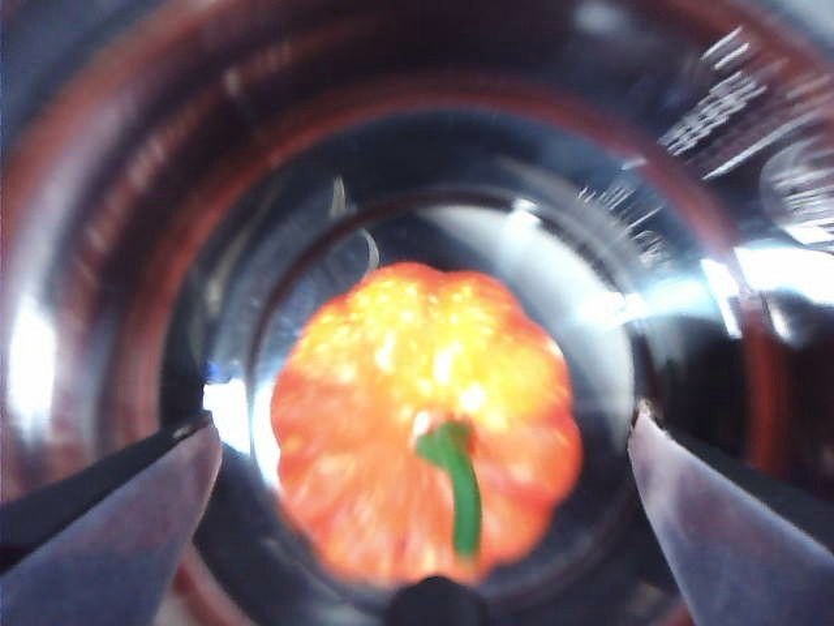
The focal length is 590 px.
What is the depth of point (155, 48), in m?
0.137
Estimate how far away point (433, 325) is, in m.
0.127
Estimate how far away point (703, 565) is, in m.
0.087
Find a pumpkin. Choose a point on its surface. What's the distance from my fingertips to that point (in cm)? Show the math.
Where the fingertips would meet: at (427, 424), depth ≈ 13.4 cm
Pumpkin: at (424, 424), depth ≈ 12.3 cm
Forward = object depth − fingertip depth = 12.3 − 13.4 = -1.1 cm
Right of the fingertips ≈ -0.1 cm
Down from the fingertips ≈ -0.2 cm
Total distance = √(forward² + right² + down²) = √((-1.1)² + (-0.1)² + (-0.2)²) = 1.1 cm
